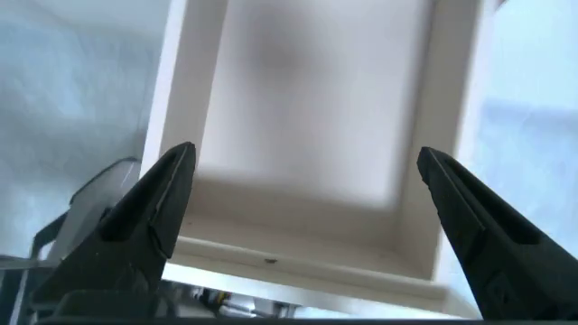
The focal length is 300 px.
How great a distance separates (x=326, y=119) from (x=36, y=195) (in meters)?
0.929

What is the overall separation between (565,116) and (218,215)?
0.983m

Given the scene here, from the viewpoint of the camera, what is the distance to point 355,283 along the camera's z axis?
31.8 cm

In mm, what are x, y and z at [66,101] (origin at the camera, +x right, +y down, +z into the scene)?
(-652, -177, 871)

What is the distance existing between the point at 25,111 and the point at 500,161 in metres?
1.397

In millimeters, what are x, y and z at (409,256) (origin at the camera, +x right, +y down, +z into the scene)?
(159, 124, 381)

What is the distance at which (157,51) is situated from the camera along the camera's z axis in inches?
33.75

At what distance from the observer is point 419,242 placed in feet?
1.192

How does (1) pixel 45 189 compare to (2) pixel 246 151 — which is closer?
(2) pixel 246 151

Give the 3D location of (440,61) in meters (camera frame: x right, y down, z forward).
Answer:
(0.206, -0.134, 0.396)

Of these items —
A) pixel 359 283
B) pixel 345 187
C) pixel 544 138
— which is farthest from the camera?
pixel 544 138

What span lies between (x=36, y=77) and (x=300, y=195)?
3.011 feet

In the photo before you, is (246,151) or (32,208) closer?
(246,151)

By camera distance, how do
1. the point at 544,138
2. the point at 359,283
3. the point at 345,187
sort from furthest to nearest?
the point at 544,138
the point at 345,187
the point at 359,283

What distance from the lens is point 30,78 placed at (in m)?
0.877

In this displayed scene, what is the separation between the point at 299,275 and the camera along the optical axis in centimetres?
31.8

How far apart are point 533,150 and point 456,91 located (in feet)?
2.292

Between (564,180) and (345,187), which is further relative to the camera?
(564,180)

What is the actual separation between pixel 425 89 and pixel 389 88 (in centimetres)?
6.0

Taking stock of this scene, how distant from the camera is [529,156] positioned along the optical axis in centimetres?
83.0

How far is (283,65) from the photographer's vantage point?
0.473 metres

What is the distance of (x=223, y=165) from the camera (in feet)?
1.545

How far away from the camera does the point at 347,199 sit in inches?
18.39
